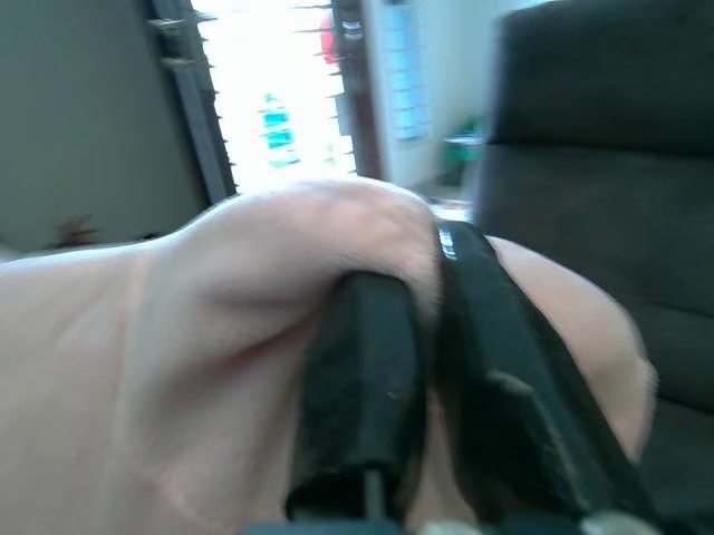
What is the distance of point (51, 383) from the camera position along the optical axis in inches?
4.12

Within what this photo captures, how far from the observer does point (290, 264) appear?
7.1 cm

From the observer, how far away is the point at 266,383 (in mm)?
77

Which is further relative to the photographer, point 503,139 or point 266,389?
point 503,139

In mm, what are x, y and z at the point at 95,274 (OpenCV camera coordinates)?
(-72, 4, 123)

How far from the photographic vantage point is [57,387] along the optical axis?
0.10 m

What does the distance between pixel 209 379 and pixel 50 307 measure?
0.07m

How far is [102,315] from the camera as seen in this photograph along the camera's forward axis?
0.11 metres

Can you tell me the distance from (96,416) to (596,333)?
0.10 m

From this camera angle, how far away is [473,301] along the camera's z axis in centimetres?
6.3

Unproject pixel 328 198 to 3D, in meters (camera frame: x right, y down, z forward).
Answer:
(-0.005, -0.010, 0.076)

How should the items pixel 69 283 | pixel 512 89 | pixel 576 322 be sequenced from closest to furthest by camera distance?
1. pixel 576 322
2. pixel 69 283
3. pixel 512 89

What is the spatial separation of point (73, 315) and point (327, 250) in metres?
0.08

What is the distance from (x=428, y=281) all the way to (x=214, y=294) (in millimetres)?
35

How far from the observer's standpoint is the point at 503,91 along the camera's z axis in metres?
0.72

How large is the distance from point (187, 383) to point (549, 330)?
0.06m

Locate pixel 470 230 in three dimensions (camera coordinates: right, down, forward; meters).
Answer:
(0.021, -0.005, 0.084)

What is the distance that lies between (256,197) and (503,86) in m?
0.74

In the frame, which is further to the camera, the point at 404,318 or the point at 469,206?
the point at 469,206

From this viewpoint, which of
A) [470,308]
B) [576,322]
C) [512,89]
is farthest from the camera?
[512,89]

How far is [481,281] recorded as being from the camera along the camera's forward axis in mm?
66

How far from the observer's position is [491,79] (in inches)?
29.46

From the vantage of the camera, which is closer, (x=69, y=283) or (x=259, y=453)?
(x=259, y=453)
